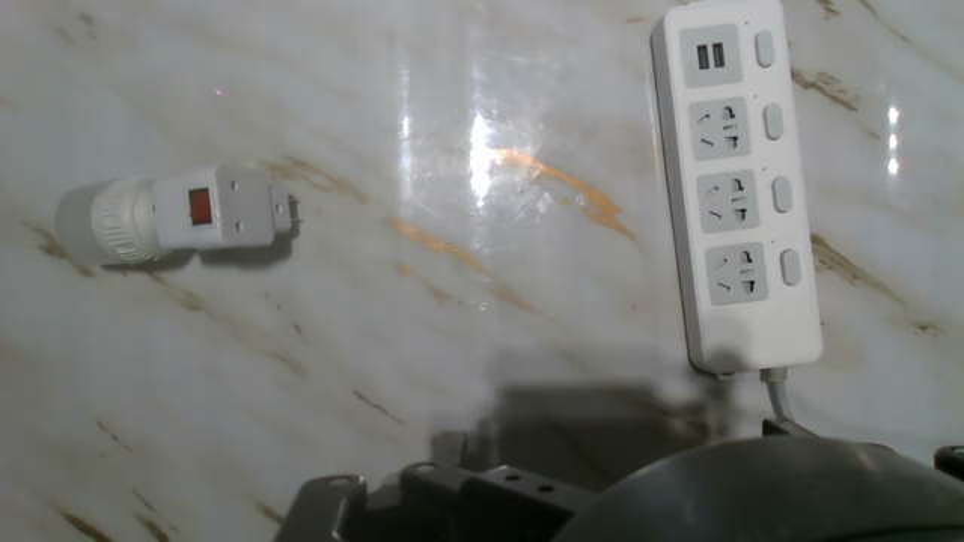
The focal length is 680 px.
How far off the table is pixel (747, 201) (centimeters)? Its height is 3.3cm.
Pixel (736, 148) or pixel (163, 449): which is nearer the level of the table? It's pixel (163, 449).
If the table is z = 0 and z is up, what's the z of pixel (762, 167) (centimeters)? It's 3.3cm up.
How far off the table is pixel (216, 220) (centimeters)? It's 7.9cm up.
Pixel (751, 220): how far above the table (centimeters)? It's 3.3cm up.
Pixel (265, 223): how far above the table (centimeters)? Its height is 4.5cm.
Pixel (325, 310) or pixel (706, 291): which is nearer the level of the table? It's pixel (325, 310).
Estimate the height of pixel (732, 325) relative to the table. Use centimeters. Its height is 3.2cm.
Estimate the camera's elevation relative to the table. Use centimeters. It's 42.8cm up.
